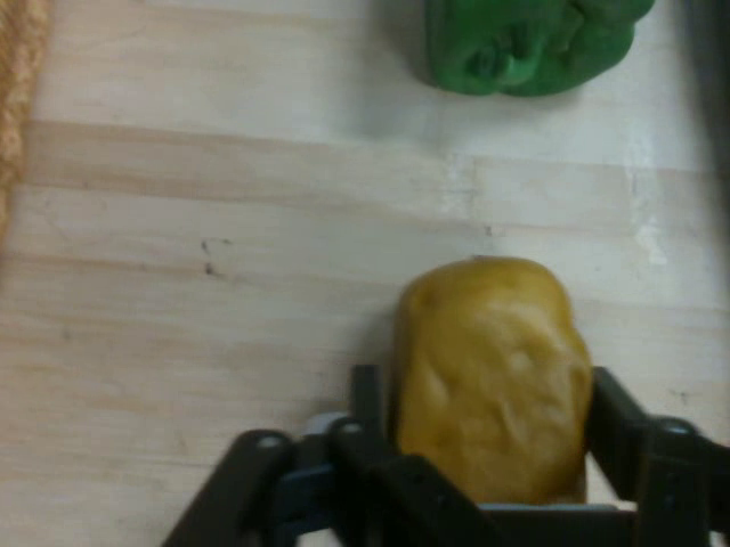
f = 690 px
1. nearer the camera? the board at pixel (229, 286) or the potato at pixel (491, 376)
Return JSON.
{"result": "potato"}
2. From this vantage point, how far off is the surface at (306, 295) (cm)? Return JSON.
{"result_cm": 22.5}
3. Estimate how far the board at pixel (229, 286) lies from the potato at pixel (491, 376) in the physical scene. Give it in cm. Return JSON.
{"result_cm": 10.2}
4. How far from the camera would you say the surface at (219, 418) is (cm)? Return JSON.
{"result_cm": 21.7}
